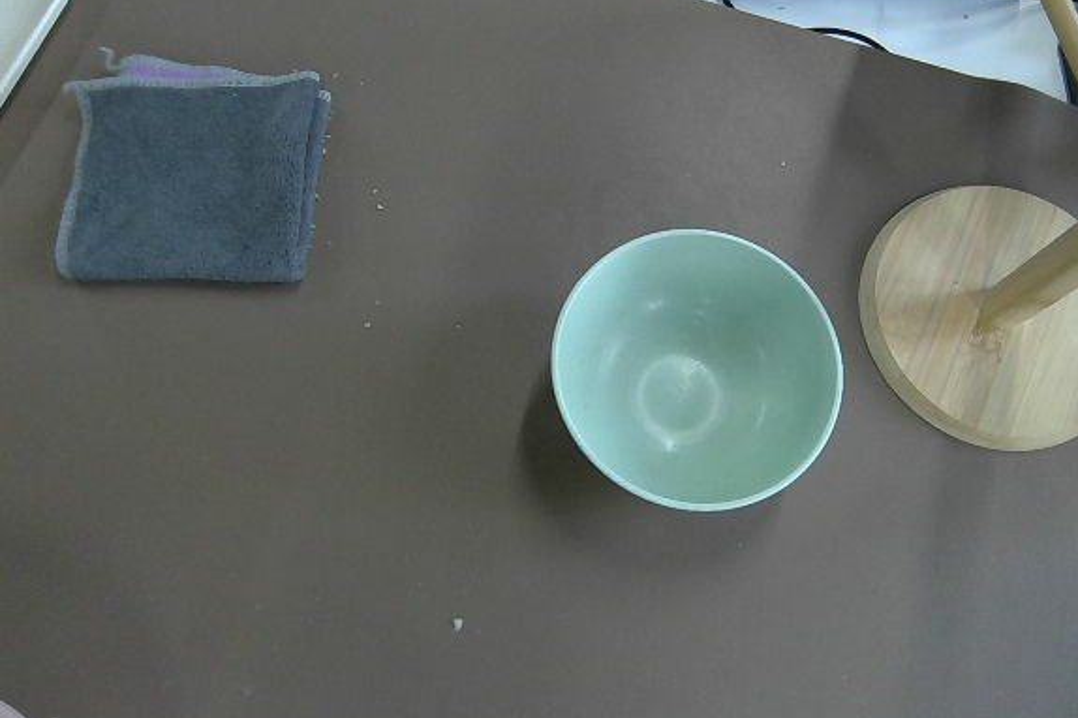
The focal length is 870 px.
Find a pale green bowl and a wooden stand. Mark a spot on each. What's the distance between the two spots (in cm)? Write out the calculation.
Pale green bowl: pixel (699, 365), depth ~ 44.2 cm
Wooden stand: pixel (996, 303), depth ~ 44.7 cm
Gap across the image ~ 15.7 cm
Depth gap = 44.7 - 44.2 = 0.5 cm
Straight-line distance = sqrt(gap across the image**2 + depth gap**2) = sqrt(15.7**2 + 0.5**2) = 15.7 cm
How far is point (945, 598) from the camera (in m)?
0.427
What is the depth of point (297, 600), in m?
0.406
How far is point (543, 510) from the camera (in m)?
0.427
